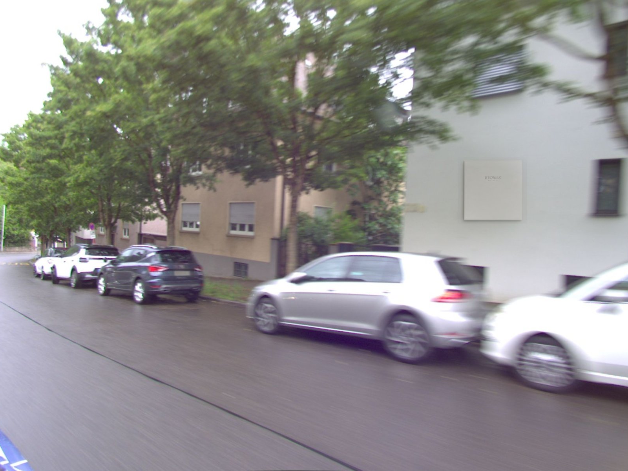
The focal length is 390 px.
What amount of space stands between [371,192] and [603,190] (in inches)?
503

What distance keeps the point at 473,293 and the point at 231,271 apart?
14.4 m

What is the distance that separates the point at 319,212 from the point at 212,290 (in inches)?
223

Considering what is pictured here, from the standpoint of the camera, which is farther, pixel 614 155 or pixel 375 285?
pixel 614 155

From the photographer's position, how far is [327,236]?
1543cm

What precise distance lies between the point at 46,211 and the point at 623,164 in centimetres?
3191

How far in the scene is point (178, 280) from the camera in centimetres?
1007

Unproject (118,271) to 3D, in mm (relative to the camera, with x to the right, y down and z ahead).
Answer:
(-5447, 959, 10709)

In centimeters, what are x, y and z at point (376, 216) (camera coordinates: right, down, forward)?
(347, -103, 2193)

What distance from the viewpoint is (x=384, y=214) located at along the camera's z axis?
18.9m

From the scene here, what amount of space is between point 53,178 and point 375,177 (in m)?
16.0

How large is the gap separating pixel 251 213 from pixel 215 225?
2.73 meters

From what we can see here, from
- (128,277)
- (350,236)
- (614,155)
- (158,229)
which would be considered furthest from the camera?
(158,229)

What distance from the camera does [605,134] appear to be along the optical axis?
8.99 meters

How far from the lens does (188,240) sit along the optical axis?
2088 cm

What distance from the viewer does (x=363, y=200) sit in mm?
20877

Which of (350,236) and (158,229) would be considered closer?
(350,236)

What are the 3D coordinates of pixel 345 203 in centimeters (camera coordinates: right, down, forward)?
(158, -154, 1979)

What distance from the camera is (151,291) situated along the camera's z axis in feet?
32.1

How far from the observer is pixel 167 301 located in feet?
35.8

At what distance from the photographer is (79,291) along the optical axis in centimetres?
1337

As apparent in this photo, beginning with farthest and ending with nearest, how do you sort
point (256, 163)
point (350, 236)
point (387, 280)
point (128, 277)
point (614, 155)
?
point (350, 236), point (256, 163), point (128, 277), point (614, 155), point (387, 280)
